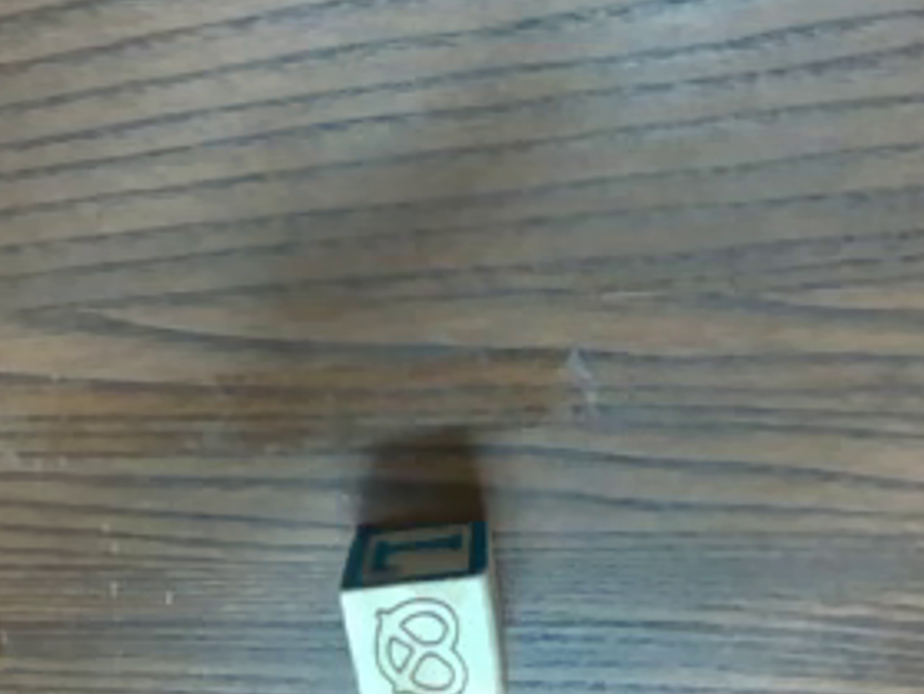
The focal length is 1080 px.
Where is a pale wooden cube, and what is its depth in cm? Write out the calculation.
Pixel: (420, 576)
Edges: (346, 627), (495, 614)
Apparent size = √((495 − 346)² + (627 − 614)²) = 150 px
Physical size ≈ 2.9 cm
Depth = focal length × physical size ÷ apparent size = 1080 × 2.9 ÷ 150 = 20.9 cm
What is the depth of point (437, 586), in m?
0.209
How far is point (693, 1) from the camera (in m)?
0.202
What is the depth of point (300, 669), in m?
0.252
